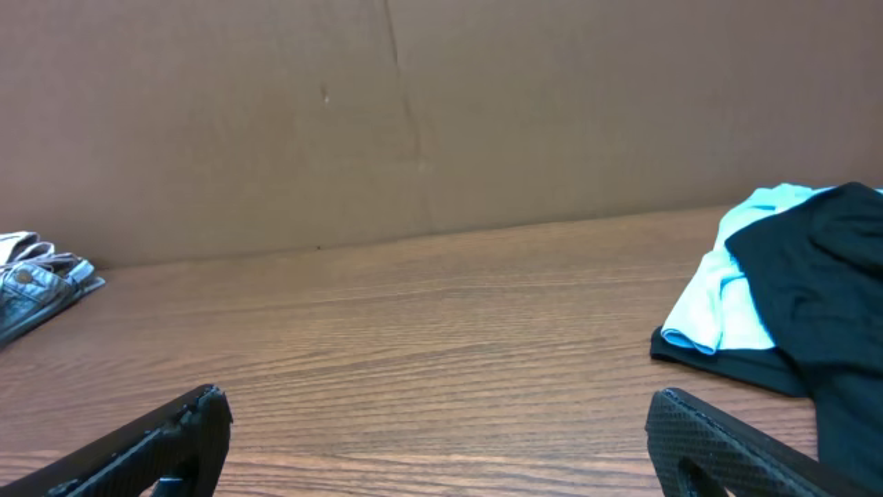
Compute the distance along the gripper's forward axis from the finger tips to the sky-blue garment near (712, 323).
Options: 216 millimeters | 101 millimeters | 47 millimeters
=> 216 millimeters
What's the straight-line gap from fingertip to the cloth near (807, 253)?
Options: 432 millimeters | 812 millimeters | 1528 millimeters | 230 millimeters
=> 432 millimeters
lateral delta fingertips to the sky-blue garment near (712, 323)
Options: left: 210 millimeters | right: 210 millimeters
=> right: 210 millimeters
